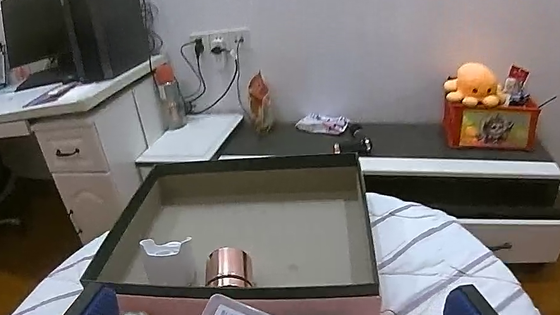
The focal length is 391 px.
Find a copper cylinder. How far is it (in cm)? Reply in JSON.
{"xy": [228, 267], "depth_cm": 36.1}
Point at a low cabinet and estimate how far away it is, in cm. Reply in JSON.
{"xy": [463, 162], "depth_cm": 114.5}
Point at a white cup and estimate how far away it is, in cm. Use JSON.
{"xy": [168, 261], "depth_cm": 36.6}
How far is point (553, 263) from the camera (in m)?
1.184
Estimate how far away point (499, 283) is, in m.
0.342
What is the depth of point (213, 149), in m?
1.343
